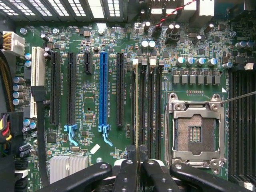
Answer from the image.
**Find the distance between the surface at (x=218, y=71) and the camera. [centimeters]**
20.3 cm.

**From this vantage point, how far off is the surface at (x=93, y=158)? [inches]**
7.9 in.

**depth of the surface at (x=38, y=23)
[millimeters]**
203 mm.

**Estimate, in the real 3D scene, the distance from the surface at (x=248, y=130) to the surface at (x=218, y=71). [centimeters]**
8.5 cm.

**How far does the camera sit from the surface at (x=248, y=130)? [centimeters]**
20.0 cm.

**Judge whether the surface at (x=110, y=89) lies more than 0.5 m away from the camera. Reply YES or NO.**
NO.

